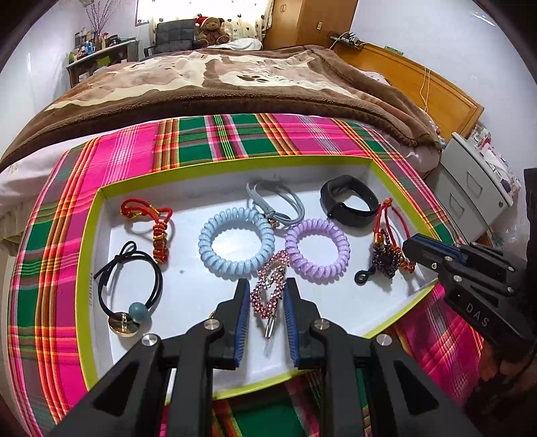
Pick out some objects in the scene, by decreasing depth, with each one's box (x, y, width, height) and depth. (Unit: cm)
1. brown blanket: [0, 46, 440, 125], 80.8 cm
2. black fitness band: [321, 175, 59, 53], 17.1 cm
3. light blue coil hair tie: [246, 181, 59, 45], 15.5 cm
4. purple coil hair tie: [285, 219, 65, 60], 14.2 cm
5. light blue coil hair tie: [198, 207, 77, 69], 13.3 cm
6. black fitness band: [94, 241, 69, 80], 12.7 cm
7. white shallow box: [76, 156, 360, 242], 12.5 cm
8. red braided bracelet: [120, 198, 53, 66], 12.5 cm
9. black cord bracelet: [94, 241, 69, 95], 9.2 cm

